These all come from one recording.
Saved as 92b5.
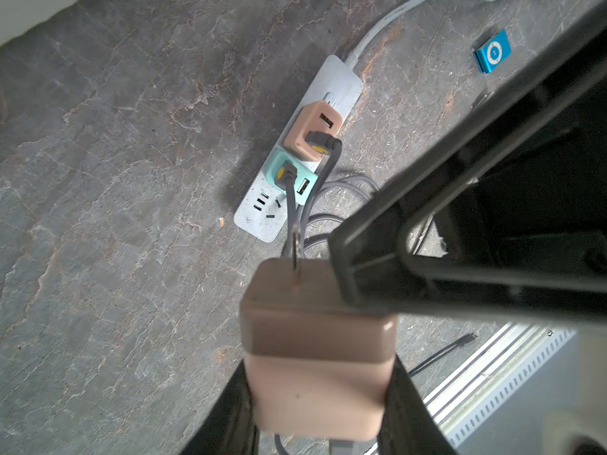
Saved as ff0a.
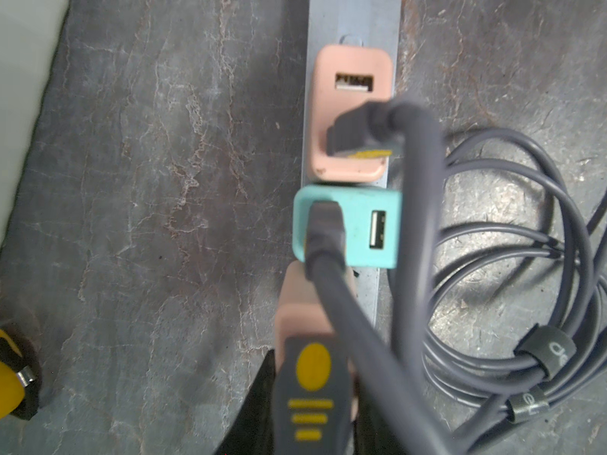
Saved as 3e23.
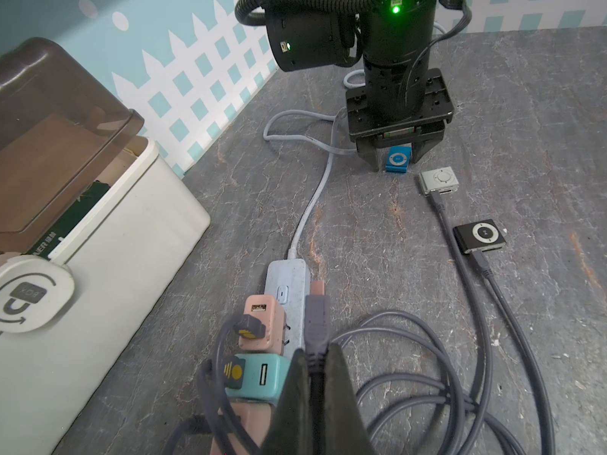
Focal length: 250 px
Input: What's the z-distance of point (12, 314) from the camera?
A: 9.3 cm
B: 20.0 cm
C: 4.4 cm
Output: B
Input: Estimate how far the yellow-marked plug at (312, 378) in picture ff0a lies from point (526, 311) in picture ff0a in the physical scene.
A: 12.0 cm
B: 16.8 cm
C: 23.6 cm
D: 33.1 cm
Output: B
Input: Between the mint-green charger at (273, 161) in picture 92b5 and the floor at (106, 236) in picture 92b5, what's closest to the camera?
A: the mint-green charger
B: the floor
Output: A
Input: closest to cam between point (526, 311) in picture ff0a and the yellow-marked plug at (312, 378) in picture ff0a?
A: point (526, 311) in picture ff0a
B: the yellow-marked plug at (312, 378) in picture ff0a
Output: B
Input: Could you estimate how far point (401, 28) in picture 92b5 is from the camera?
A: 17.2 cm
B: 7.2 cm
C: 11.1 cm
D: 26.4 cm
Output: D
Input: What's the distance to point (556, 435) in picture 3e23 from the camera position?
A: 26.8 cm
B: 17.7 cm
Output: B
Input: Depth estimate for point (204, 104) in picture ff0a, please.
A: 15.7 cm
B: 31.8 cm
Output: A
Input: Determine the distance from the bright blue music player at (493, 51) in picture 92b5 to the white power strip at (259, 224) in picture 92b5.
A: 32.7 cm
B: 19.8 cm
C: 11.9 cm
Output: A
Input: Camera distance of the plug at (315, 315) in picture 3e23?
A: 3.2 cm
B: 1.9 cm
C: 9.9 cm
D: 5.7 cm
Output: C
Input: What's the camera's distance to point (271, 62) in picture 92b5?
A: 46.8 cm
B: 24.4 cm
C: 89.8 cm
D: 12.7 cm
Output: B
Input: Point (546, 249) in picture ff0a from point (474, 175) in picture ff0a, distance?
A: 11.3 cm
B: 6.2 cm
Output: B
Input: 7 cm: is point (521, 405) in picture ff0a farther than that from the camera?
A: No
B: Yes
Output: B
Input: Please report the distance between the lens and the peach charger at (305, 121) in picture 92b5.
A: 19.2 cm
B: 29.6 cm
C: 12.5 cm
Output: A
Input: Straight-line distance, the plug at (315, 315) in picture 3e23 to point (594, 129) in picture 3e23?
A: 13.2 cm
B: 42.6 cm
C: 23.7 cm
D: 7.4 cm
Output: B
